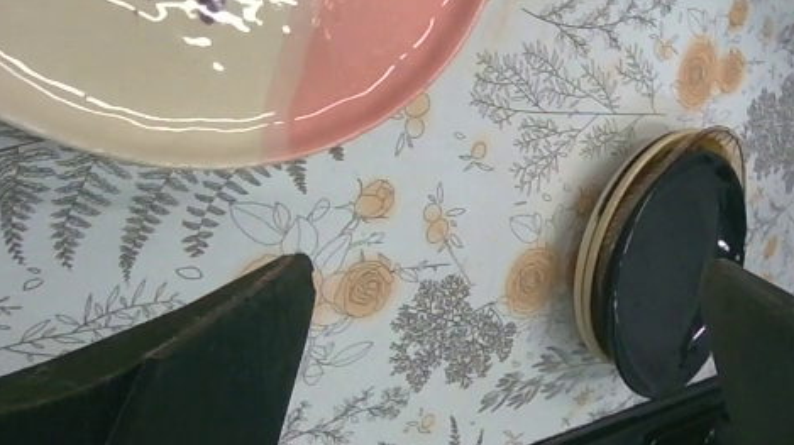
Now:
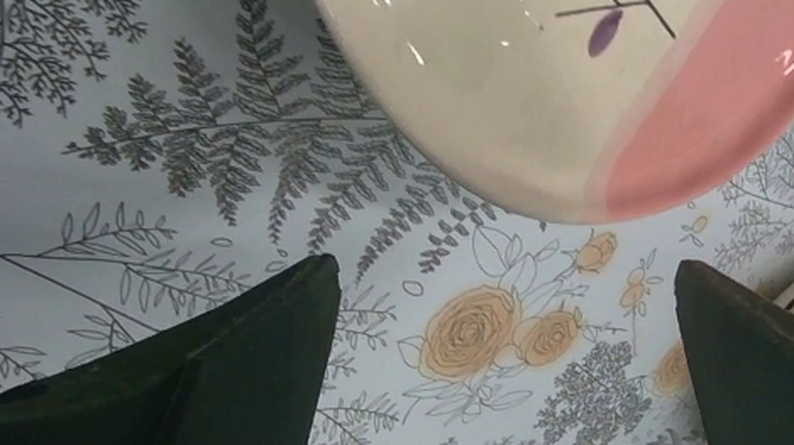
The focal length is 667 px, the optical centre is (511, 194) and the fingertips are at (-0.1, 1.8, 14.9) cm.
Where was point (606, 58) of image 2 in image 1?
[229, 19]
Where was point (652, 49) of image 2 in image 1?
[276, 1]
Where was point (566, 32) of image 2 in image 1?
[170, 9]
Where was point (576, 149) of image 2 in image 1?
[238, 103]
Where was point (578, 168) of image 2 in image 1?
[247, 118]
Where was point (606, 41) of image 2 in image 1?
[219, 6]
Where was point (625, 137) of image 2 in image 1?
[288, 83]
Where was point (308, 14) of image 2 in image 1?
out of view
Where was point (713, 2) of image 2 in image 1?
out of view
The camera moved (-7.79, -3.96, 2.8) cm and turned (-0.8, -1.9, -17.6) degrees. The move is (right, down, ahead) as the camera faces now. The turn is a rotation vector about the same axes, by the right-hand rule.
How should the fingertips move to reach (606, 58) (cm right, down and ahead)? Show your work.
Match in image 1: (229, 19)
Lens distortion: small
Without the rotation = (229, 19) rotated by (0.8, 1.9, 17.6) degrees = (320, -62)
Disparity in x = 320 - 606 = -286 px
Pixels from centre = 320 - 511 = -191 px
Depth = (focal length * move right - pixels from centre * move ahead) / disparity = (667 * (-7.79) - (-191) * 2.8) / (-286) = (-5195.93 - (-534.8)) / (-286) = -4661.13 / (-286) = 16.3 cm
Right of the camera = (x - centre x) * depth / focal length = (606 - 511) * 16.3 / 667 = 2.3 cm
Down from the camera = (y - centre y) * depth / focal length = (58 - 194) * 16.3 / 667 = -3.3 cm
From the fingertips = (right, down, depth) - fingertips = (2.3, -3.3, 16.3) - (-0.1, 1.8, 14.9) = (2.4, -5.1, 1.4) cm
If I closed now, would that point be between the fingertips? no
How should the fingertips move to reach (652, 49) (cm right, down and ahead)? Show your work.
Match in image 1: (276, 1)
Lens distortion: small
Without the rotation = (276, 1) rotated by (0.8, 1.9, 17.6) degrees = (369, -66)
Disparity in x = 369 - 652 = -283 px
Pixels from centre = 369 - 511 = -142 px
Depth = (focal length * move right - pixels from centre * move ahead) / disparity = (667 * (-7.79) - (-142) * 2.8) / (-283) = (-5195.93 - (-397.6)) / (-283) = -4798.33 / (-283) = 17.0 cm
Right of the camera = (x - centre x) * depth / focal length = (652 - 511) * 17.0 / 667 = 3.6 cm
Down from the camera = (y - centre y) * depth / focal length = (49 - 194) * 17.0 / 667 = -3.7 cm
From the fingertips = (right, down, depth) - fingertips = (3.6, -3.7, 17.0) - (-0.1, 1.8, 14.9) = (3.7, -5.5, 2.1) cm
If I closed now, would that point be between the fingertips? no
